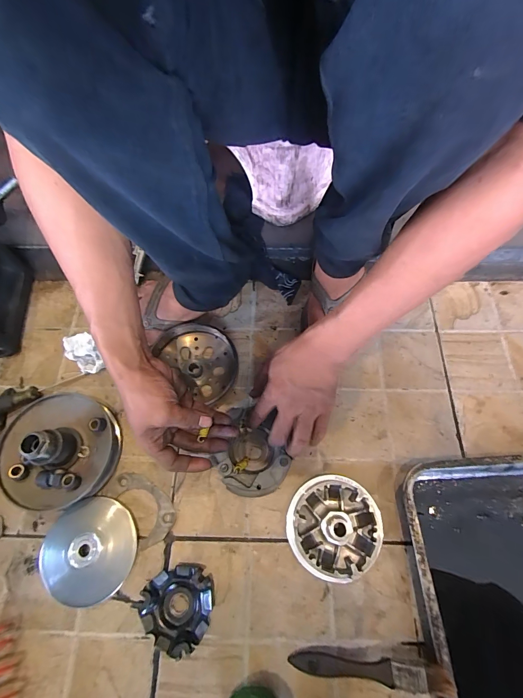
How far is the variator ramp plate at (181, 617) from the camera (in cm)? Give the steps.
Edge pixels: (179, 563), (179, 659)
True size ~ 11.4 cm
Apparent size = 659 - 563 = 96 px
Focal length ~ 330 px
Distance from the camera = focal length * true size / apparent size = 330 * 11.4 / 96 = 39.2 cm
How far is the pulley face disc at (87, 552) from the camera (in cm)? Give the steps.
Edge pixels: (87, 499), (87, 607)
True size ~ 13.7 cm
Apparent size = 607 - 499 = 108 px
Distance from the camera = focal length * true size / apparent size = 330 * 13.7 / 108 = 41.9 cm
